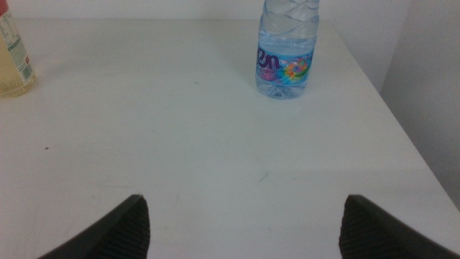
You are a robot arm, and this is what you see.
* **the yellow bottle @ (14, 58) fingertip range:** 37.7 centimeters.
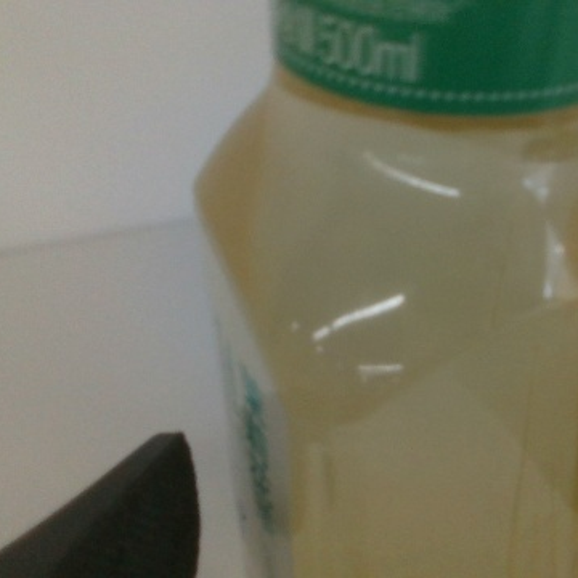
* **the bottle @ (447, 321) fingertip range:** 21.1 centimeters.
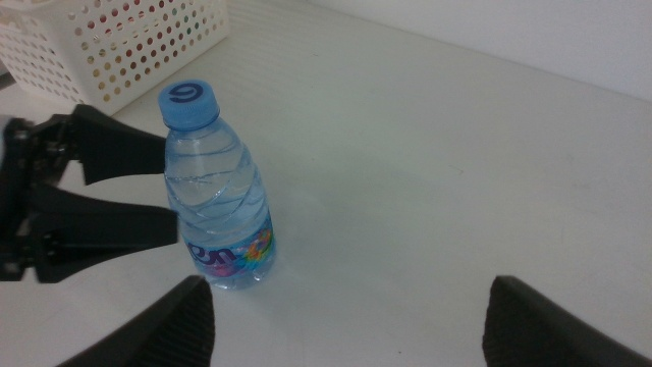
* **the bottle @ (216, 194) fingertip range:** 18.9 centimeters.
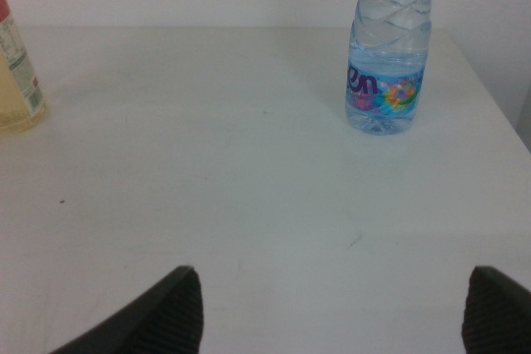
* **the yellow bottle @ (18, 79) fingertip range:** 38.1 centimeters.
